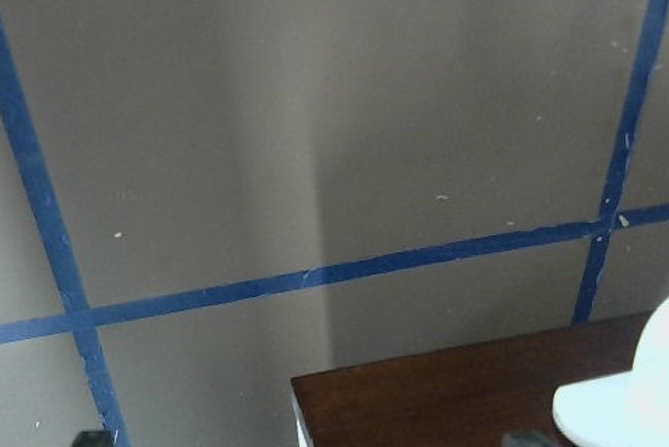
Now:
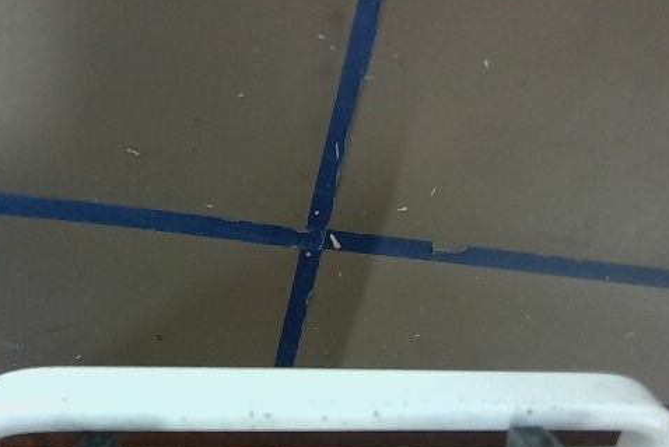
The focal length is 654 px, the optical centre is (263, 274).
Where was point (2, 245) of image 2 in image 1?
[325, 310]
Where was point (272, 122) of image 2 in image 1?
[567, 133]
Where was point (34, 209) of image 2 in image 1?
[353, 271]
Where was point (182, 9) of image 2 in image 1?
[485, 57]
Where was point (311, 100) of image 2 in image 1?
[603, 103]
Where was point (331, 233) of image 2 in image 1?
[620, 214]
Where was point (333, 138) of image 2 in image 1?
[623, 130]
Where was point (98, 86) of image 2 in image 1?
[409, 148]
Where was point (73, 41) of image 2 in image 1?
[387, 116]
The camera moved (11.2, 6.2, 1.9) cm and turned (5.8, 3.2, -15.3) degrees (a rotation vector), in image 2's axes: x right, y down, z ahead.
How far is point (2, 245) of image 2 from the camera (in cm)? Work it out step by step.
Match in image 1: (325, 310)
Lens distortion: small
Corrected for the turn = (325, 310) rotated by (-5.8, -3.2, 15.3) degrees = (269, 386)
Shift in x = 269 - 2 = 267 px
Pixels from centre = 269 - 263 = 6 px
Depth = (focal length · move right - pixels from centre · move ahead) / shift = (654 · 11.2 - 6 · 1.9) / 267 = (7324.8 - 11.4) / 267 = 7313.4 / 267 = 27.4 cm
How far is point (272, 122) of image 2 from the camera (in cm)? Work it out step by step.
Match in image 1: (567, 133)
Lens distortion: small
Corrected for the turn = (567, 133) rotated by (-5.8, -3.2, 15.3) degrees = (538, 280)
Shift in x = 538 - 272 = 266 px
Pixels from centre = 538 - 263 = 275 px
Depth = (focal length · move right - pixels from centre · move ahead) / shift = (654 · 11.2 - 275 · 1.9) / 266 = (7324.8 - 522.5) / 266 = 6802.3 / 266 = 25.6 cm
